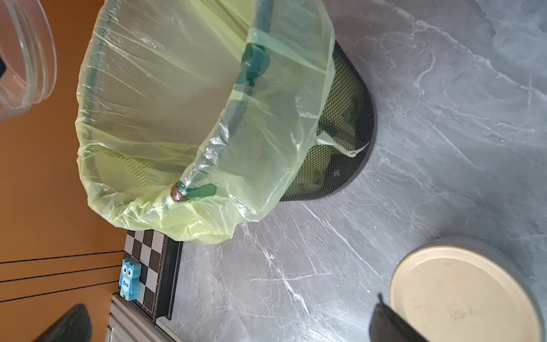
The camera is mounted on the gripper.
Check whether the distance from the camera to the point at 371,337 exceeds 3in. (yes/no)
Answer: Yes
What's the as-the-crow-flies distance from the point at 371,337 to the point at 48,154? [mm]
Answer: 674mm
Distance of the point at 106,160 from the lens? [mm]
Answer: 248mm
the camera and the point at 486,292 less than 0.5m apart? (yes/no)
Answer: Yes
